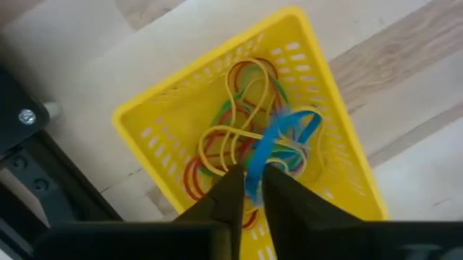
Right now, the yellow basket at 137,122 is 7.3 cm from the gripper tips.
